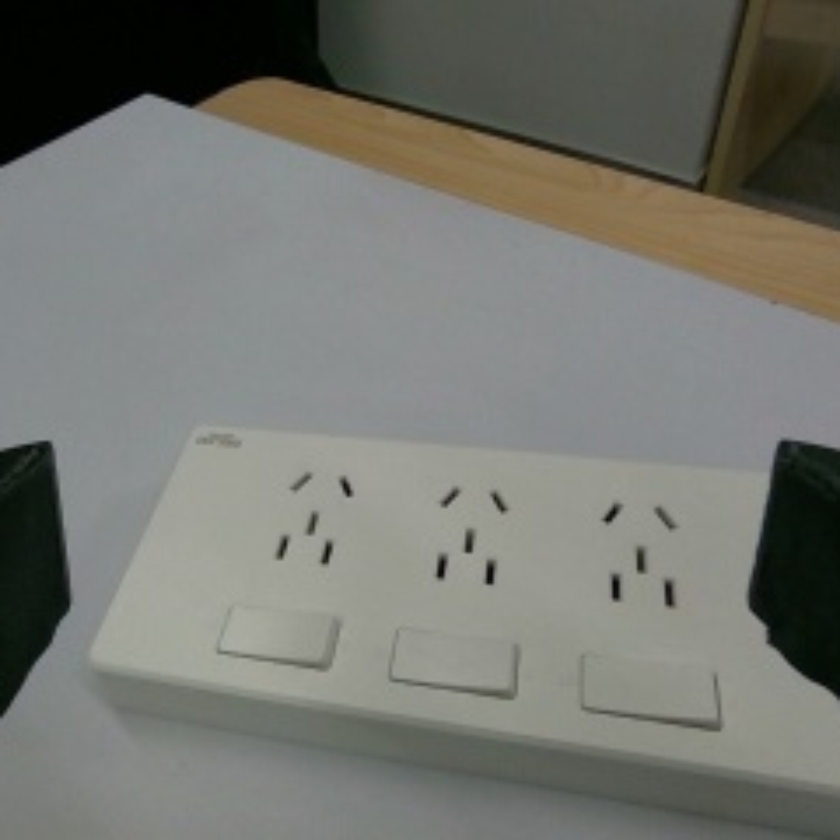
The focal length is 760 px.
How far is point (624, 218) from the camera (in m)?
0.382
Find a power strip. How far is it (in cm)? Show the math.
Position in the image: (432, 603)
Edge pixels: (516, 780), (574, 460)
Size in pixels = sqrt((574 - 516)**2 + (780 - 460)**2) = 325 px
Physical size ~ 8.7 cm
Depth = focal length * physical size / size in pixels = 760 * 8.7 / 325 = 20.3 cm
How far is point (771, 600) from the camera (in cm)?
9.0
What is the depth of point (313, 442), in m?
0.236
